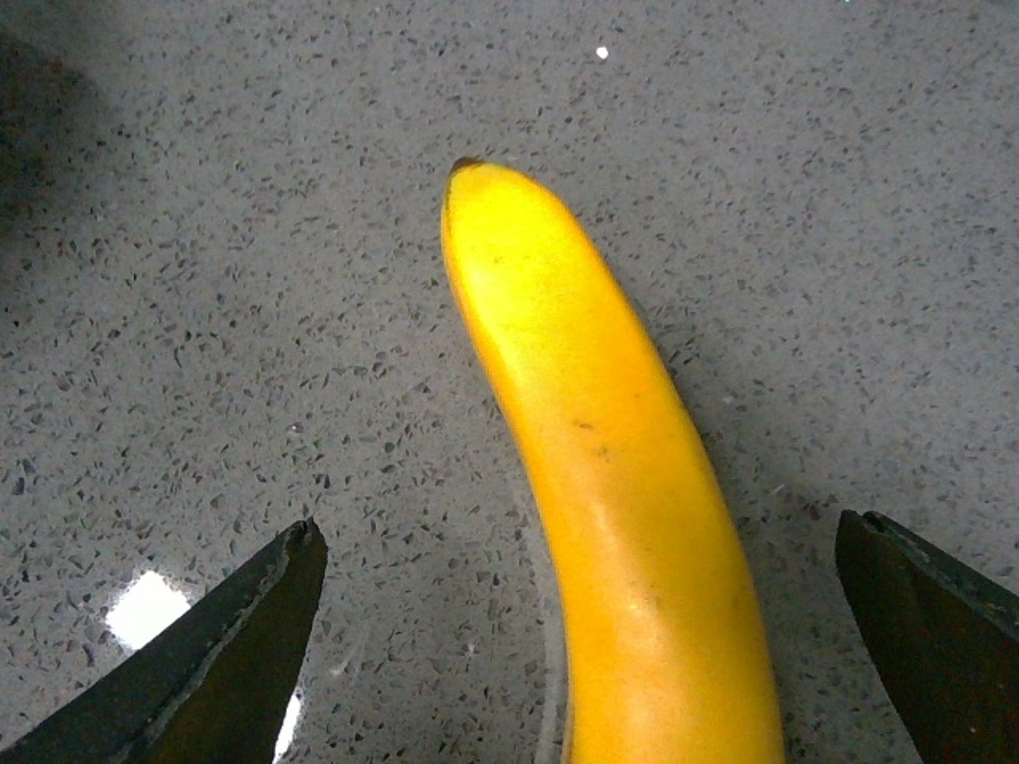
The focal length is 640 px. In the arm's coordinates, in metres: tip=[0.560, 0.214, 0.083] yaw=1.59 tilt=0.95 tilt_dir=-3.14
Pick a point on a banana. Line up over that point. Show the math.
Banana: at (666, 648)
Going straight down, the gripper lands at: (550, 551)
Error right in the picture ≈ 0.018 m
Error up in the picture ≈ -0.017 m
Picture right, in the arm's axes = (cos(yaw), sin(yaw)) = (cos(1.59), sin(1.59)) = (-0.019, 1.000)
Picture up, in the arm's axes = (-sin(yaw), cos(yaw)) = (-1.000, -0.019)
Move = error right * picture right + error up * picture up = 0.018 * (-0.019, 1.000) + (-0.017) * (-1.000, -0.019) = (0.017, 0.018) m
Goal = tip + move = (0.560, 0.214) + (0.017, 0.018) = (0.577, 0.232) m
Length of the move = sqrt(0.017^2 + 0.018^2) = 0.025 m
Lined up before the move (within 0.02 m)? 0.025 >= 0.02, so no
